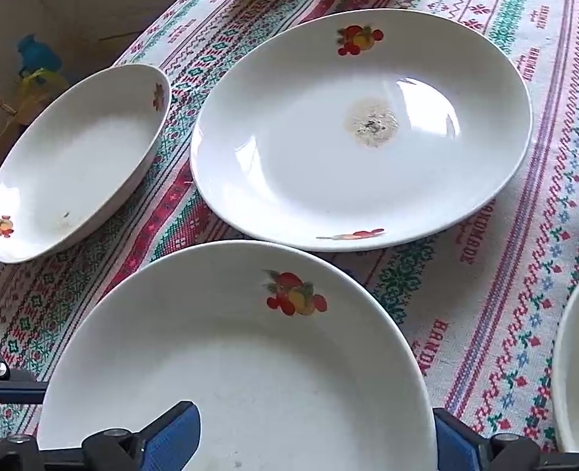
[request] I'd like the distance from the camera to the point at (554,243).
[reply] Depth: 0.181m.
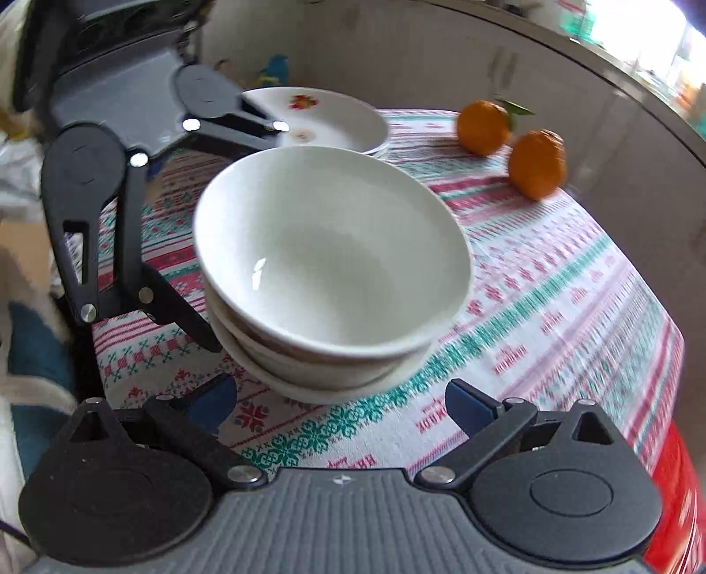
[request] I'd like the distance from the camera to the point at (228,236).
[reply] Depth: 0.113m.
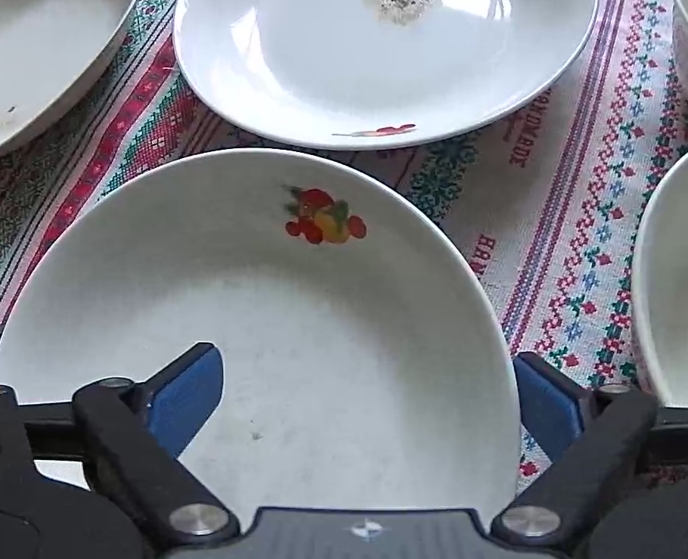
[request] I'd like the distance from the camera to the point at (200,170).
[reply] Depth: 0.172m.
